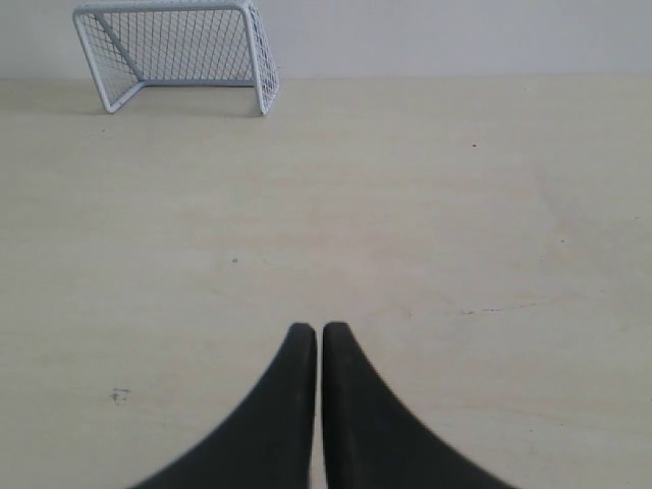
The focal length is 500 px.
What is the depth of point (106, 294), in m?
0.378
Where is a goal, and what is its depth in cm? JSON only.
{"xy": [161, 43], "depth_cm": 64.6}
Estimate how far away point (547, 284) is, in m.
0.355
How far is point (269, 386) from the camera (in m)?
0.086
